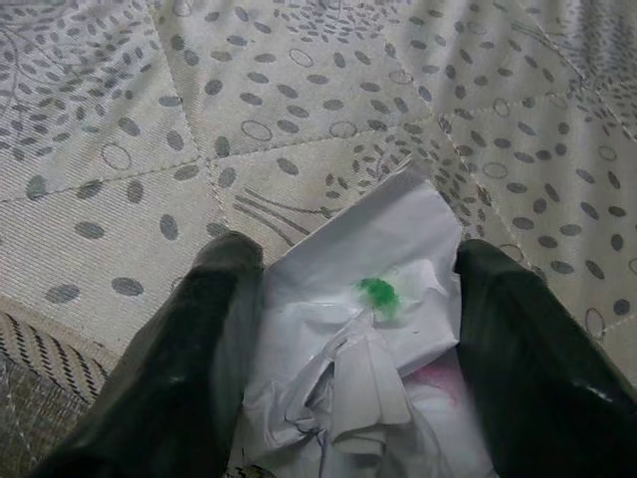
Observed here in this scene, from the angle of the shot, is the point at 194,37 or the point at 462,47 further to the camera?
the point at 462,47

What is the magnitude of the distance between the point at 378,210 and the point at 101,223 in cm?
7.8

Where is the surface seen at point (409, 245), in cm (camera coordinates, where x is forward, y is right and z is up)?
(9.8, 2.2, -0.3)

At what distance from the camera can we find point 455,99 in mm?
173

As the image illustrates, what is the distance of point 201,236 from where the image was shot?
0.394ft

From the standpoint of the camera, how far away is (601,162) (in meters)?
0.174

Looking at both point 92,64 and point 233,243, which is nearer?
point 233,243

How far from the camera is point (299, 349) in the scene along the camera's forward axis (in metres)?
0.089

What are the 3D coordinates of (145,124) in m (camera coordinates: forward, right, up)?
(0.136, -0.057, 0.037)

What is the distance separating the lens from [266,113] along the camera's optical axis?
0.486 ft

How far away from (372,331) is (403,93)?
0.377 ft

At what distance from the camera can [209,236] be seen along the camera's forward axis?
0.120m

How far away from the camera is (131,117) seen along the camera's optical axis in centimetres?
13.7

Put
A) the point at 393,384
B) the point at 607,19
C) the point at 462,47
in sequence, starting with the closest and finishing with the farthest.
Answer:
the point at 393,384 < the point at 462,47 < the point at 607,19

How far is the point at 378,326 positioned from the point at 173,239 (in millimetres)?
64

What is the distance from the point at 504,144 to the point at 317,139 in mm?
79

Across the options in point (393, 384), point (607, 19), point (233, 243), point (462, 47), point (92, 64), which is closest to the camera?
point (393, 384)

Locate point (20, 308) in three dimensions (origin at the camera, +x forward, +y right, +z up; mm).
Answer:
(100, -73, -18)

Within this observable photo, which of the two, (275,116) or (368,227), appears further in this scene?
(275,116)

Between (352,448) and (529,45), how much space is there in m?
0.215

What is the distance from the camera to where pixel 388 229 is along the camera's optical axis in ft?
0.327

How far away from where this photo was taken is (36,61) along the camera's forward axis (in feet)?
0.466
